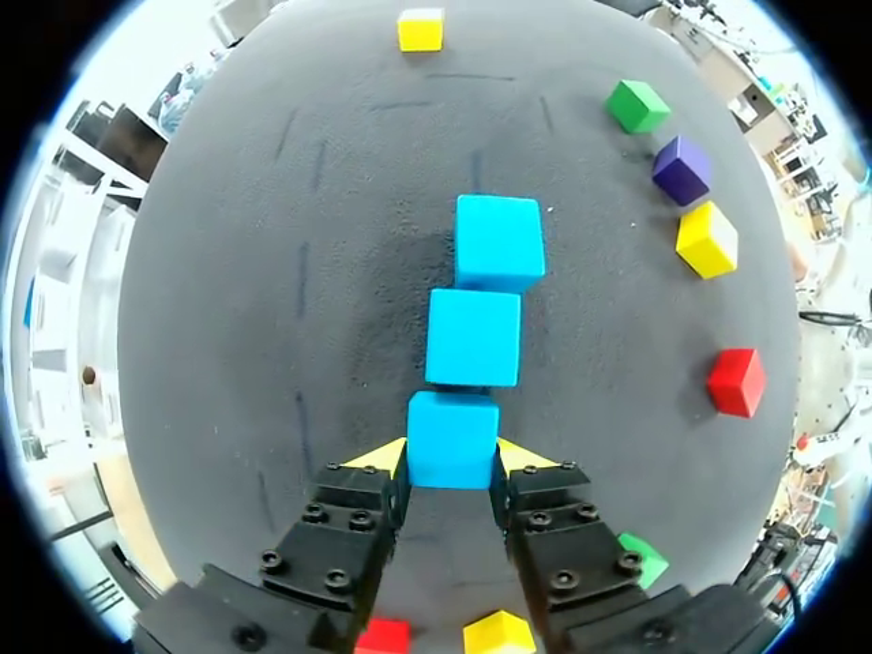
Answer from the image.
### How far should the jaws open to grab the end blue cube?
Just about 30 mm.

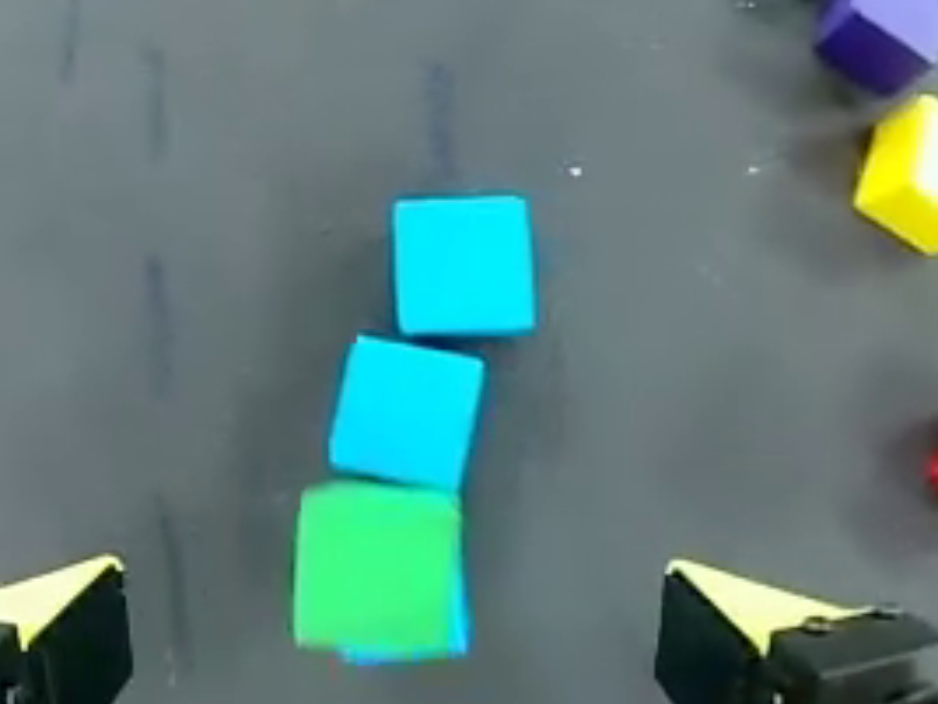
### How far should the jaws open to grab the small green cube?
Just about 31 mm.

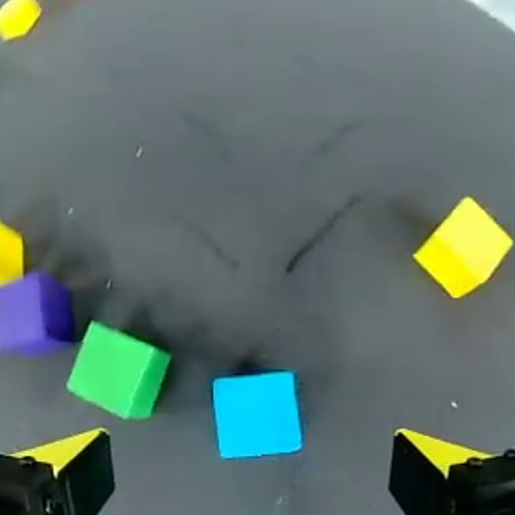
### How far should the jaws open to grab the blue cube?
Just about 30 mm.

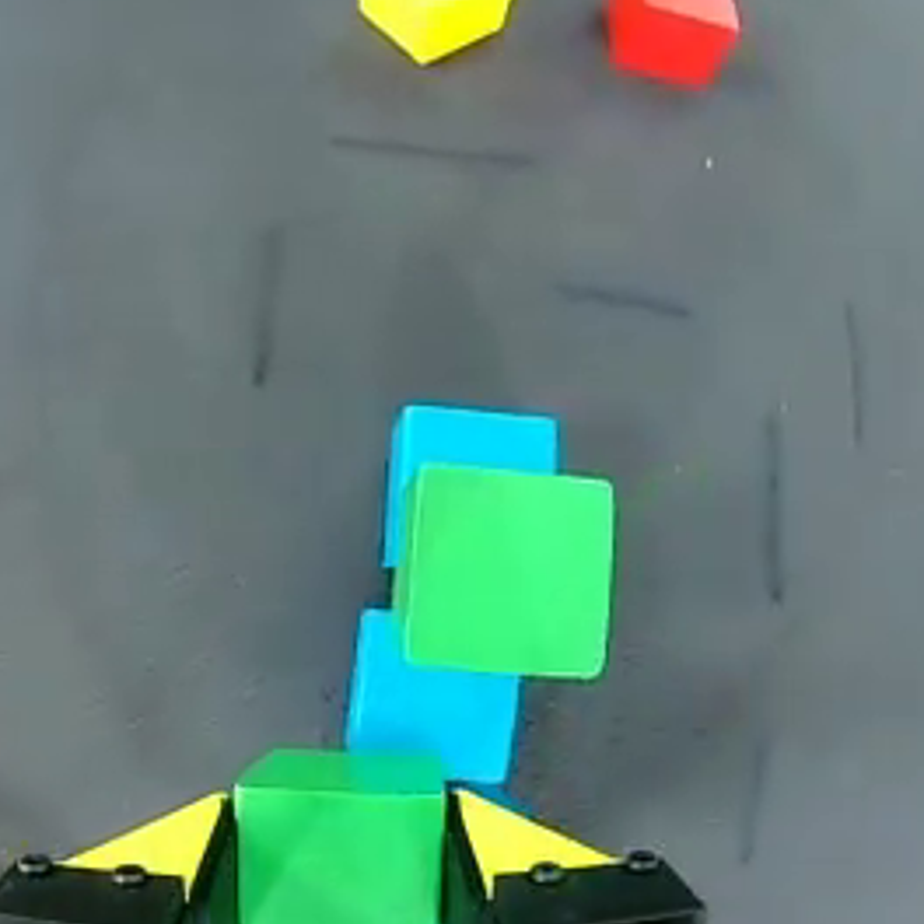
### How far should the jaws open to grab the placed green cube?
Just about 31 mm.

